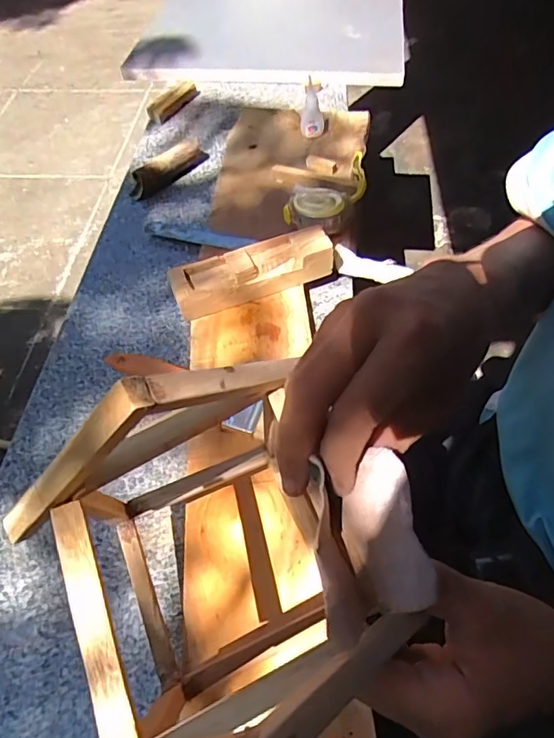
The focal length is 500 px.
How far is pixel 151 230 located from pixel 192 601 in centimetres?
42.2

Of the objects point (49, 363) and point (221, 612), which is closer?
point (221, 612)

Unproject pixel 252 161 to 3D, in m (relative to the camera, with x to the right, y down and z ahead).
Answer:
(-0.032, -0.277, 0.663)

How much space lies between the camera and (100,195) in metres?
2.16

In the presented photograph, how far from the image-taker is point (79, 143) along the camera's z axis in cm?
245.8

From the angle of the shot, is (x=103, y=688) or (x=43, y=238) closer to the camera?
(x=103, y=688)

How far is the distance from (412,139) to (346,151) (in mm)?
1383

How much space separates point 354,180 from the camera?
1.995 ft

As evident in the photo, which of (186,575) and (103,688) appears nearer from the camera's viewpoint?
(103,688)

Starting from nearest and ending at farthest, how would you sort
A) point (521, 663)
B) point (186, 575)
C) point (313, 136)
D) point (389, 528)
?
point (389, 528) → point (521, 663) → point (186, 575) → point (313, 136)

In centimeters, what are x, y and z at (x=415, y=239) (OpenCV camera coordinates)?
(46.8, -43.6, 166.4)

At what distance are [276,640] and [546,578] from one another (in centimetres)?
18.5

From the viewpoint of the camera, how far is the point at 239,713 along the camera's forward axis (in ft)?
0.62

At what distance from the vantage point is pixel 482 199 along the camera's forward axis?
1.57 m

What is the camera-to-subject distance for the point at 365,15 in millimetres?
1053

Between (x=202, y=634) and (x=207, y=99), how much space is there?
29.93 inches

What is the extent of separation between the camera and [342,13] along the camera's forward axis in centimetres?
105.1

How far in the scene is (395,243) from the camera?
5.438ft

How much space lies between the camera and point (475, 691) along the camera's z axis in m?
0.20

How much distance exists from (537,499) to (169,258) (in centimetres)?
43.9

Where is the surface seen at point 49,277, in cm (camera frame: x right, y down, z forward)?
(-85.3, -34.4, 190.6)

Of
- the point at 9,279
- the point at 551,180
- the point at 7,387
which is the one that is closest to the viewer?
the point at 551,180

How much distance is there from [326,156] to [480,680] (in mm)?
599
